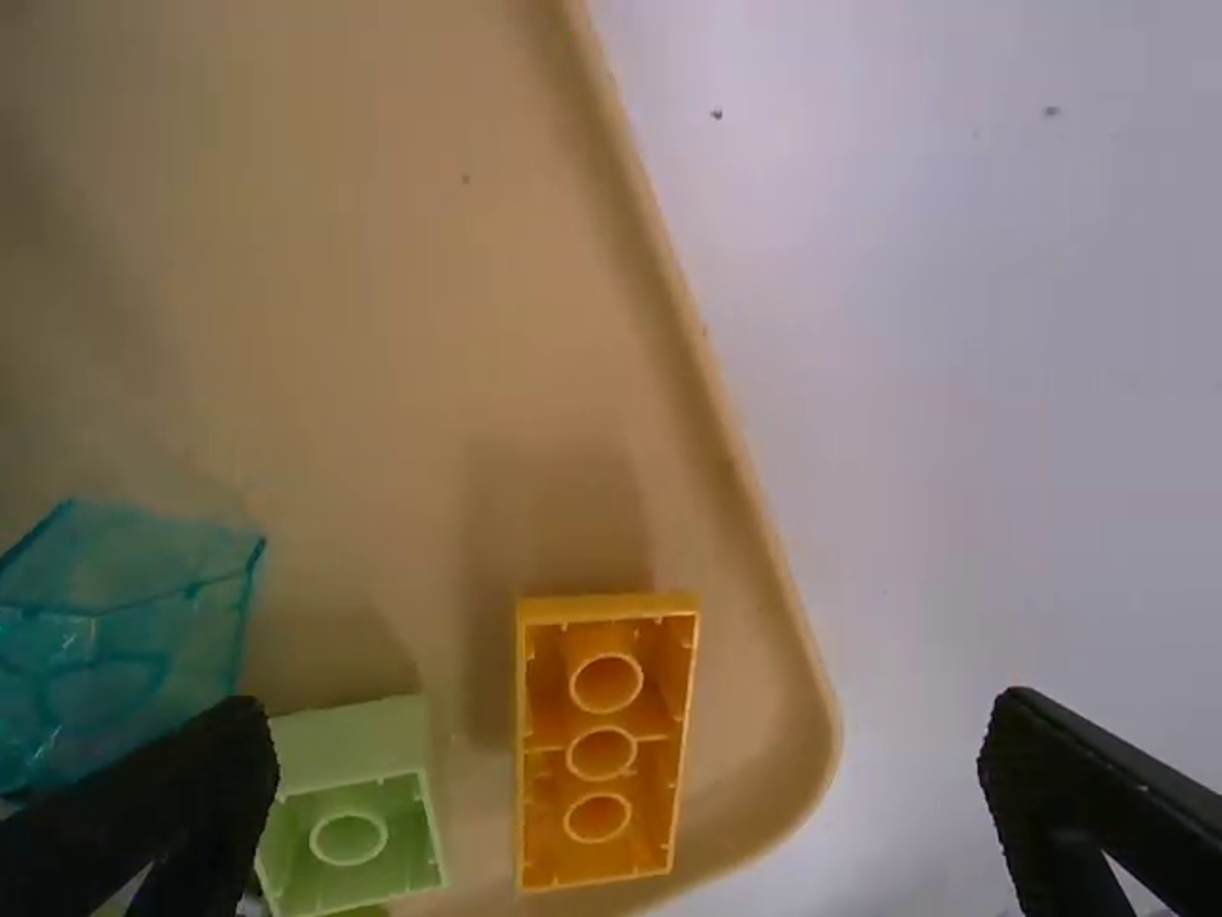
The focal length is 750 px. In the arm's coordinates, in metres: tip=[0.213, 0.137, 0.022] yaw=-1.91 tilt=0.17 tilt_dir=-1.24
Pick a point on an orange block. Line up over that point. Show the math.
Orange block: pixel (596, 759)
Spot straight below the gripper: (604, 603)
Error right in the image ≈ -0.002 m
Error up in the image ≈ -0.034 m
Image right, in the arm's axes = (cos(yaw), sin(yaw)) = (cos(-1.91), sin(-1.91)) = (-0.333, -0.943)
Image up, in the arm's axes = (-sin(yaw), cos(yaw)) = (0.943, -0.333)
Move = error right × image right + error up × image up = -0.002 × (-0.333, -0.943) + (-0.034) × (0.943, -0.333) = (-0.031, 0.013) m
Goal = tip + move = (0.213, 0.137) + (-0.031, 0.013) = (0.182, 0.150) m
Length of the move = √((-0.031)² + 0.013²) = 0.034 m
Lined up before moving (within 0.02 m)? 0.034 ≥ 0.02, so no
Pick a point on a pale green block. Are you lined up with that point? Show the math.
Pale green block: pixel (348, 862)
Spot straight below the gripper: (604, 603)
Error right in the image ≈ -0.048 m
Error up in the image ≈ -0.048 m
Image right, in the arm's axes = (cos(yaw), sin(yaw)) = (cos(-1.91), sin(-1.91)) = (-0.333, -0.943)
Image up, in the arm's axes = (-sin(yaw), cos(yaw)) = (0.943, -0.333)
Move = error right × image right + error up × image up = -0.048 × (-0.333, -0.943) + (-0.048) × (0.943, -0.333) = (-0.029, 0.061) m
Goal = tip + move = (0.213, 0.137) + (-0.029, 0.061) = (0.184, 0.198) m
Length of the move = √((-0.029)² + 0.061²) = 0.068 m
Lined up (within 0.02 m)? 0.068 ≥ 0.02, so no
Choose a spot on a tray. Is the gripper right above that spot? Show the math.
Tray: pixel (701, 344)
Spot straight below the gripper: (604, 603)
Error right in the image ≈ 0.020 m
Error up in the image ≈ 0.039 m
Image right, in the arm's axes = (cos(yaw), sin(yaw)) = (cos(-1.91), sin(-1.91)) = (-0.333, -0.943)
Image up, in the arm's axes = (-sin(yaw), cos(yaw)) = (0.943, -0.333)
Move = error right × image right + error up × image up = 0.020 × (-0.333, -0.943) + 0.039 × (0.943, -0.333) = (0.030, -0.032) m
Goal = tip + move = (0.213, 0.137) + (0.030, -0.032) = (0.243, 0.105) m
Length of the move = √(0.030² + (-0.032)²) = 0.044 m
Lined up (within 0.02 m)? 0.044 ≥ 0.02, so no
